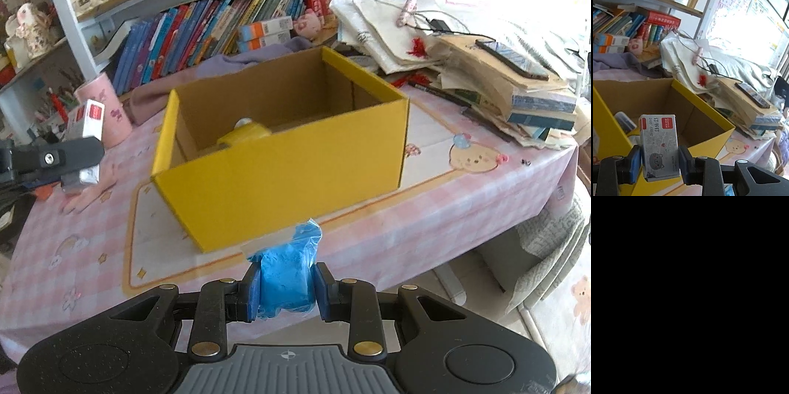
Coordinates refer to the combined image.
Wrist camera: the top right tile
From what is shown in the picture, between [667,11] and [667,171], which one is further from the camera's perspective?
[667,11]

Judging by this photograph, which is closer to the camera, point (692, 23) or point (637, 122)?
point (637, 122)

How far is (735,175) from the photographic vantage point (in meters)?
0.093

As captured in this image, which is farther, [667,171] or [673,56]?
[673,56]

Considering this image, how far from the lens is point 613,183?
67mm

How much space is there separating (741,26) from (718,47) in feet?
1.288

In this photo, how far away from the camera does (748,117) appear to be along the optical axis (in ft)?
1.982

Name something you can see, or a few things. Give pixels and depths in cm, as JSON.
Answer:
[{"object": "staple box", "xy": [659, 145], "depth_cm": 13.3}, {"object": "open yellow box", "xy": [609, 129], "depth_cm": 25.4}]

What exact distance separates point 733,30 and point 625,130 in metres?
1.587

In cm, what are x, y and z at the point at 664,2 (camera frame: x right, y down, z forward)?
(-9.9, -40.9, 70.5)

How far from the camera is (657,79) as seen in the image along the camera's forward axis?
1.437 ft

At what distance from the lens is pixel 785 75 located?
131.18 inches

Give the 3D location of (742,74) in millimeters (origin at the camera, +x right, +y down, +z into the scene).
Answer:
(482, -212, 1663)

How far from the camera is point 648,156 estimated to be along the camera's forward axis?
12.6 cm

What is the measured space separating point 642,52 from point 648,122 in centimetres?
71.6

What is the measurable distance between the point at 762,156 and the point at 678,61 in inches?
22.29

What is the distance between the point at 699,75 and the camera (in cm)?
73.7

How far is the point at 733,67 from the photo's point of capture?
1.558 meters
